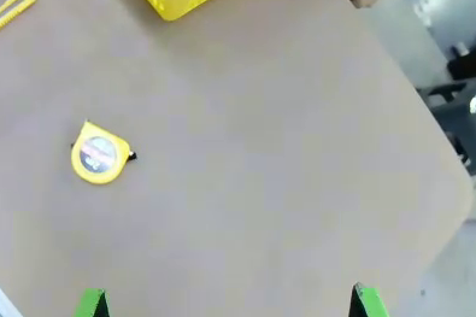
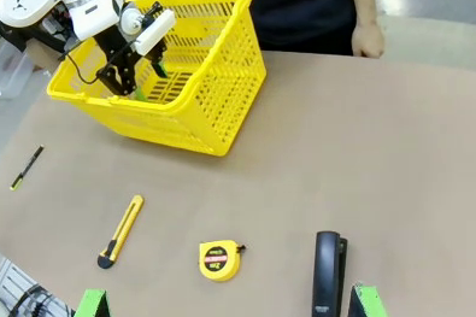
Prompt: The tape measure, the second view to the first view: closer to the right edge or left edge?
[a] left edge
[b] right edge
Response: a

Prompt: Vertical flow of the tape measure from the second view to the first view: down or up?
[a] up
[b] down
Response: a

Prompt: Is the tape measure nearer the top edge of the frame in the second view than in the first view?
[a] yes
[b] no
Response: b

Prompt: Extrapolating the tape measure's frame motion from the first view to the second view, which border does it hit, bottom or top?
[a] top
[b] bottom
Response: b

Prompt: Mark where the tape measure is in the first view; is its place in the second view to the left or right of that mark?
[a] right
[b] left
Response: a

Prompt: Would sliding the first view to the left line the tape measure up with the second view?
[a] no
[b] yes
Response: a

